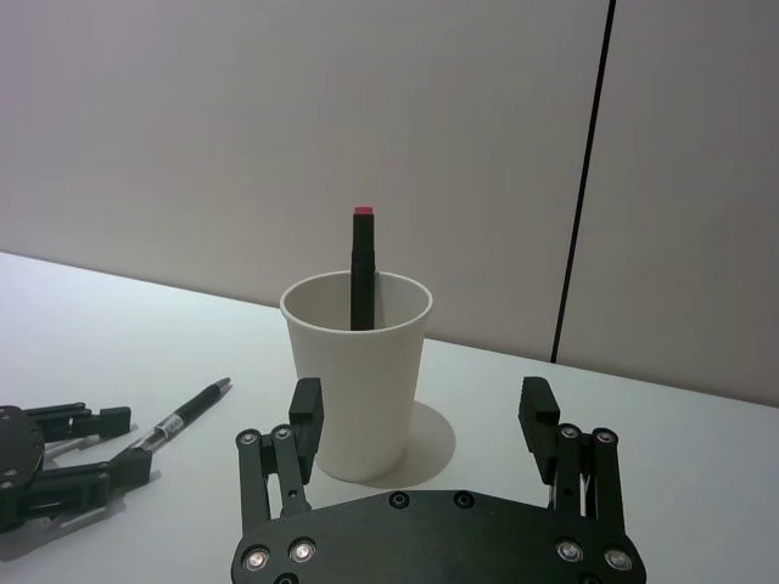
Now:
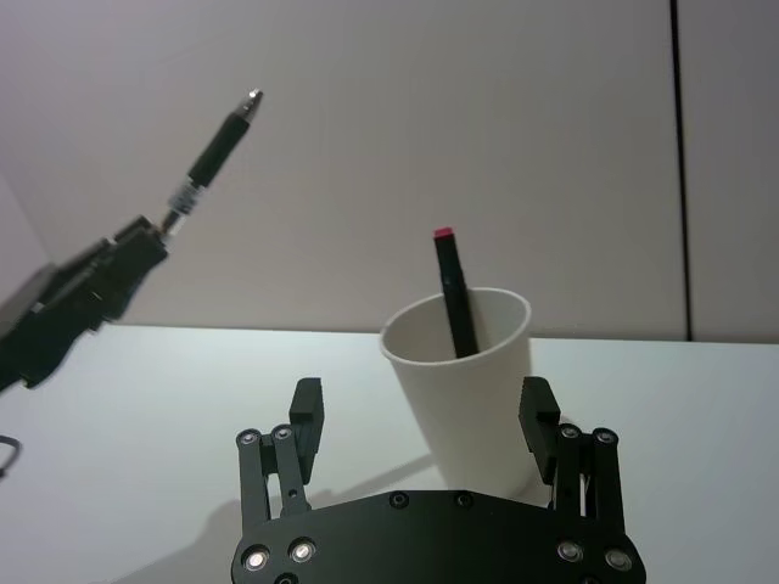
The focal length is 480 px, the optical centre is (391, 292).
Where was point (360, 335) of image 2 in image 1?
[248, 302]
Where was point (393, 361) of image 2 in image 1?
[290, 322]
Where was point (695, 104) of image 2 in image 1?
[601, 153]
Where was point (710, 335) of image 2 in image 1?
[573, 360]
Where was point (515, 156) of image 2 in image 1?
[441, 158]
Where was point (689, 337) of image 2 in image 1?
[553, 359]
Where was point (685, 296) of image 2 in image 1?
[558, 320]
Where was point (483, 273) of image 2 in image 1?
[386, 263]
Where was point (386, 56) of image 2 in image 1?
[339, 26]
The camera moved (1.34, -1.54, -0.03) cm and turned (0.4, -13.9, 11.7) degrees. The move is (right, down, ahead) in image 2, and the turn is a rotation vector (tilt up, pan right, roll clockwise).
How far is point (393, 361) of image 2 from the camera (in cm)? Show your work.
Same point in image 1: (290, 322)
Lens distortion: small
Without the rotation = (290, 322) rotated by (-0.4, 13.9, -11.7) degrees = (415, 332)
Disparity in y = 332 - 361 = -29 px
Pixels from centre = 332 - 292 = 40 px
Depth = (focal length × move down - pixels from centre × move ahead) / disparity = (480 × (-1.54) - 40 × (-0.03)) / (-29) = (-739.2 - (-1.2)) / (-29) = -738 / (-29) = 25.4 cm
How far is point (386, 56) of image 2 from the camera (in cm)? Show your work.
Same point in image 1: (339, 26)
Lens distortion: small
Without the rotation = (339, 26) rotated by (-0.4, 13.9, -11.7) degrees = (403, 37)
Disparity in y = 37 - 56 = -19 px
Pixels from centre = 37 - 292 = -255 px
Depth = (focal length × move down - pixels from centre × move ahead) / disparity = (480 × (-1.54) - (-255) × (-0.03)) / (-19) = (-739.2 - 7.65) / (-19) = -746.85 / (-19) = 39.3 cm
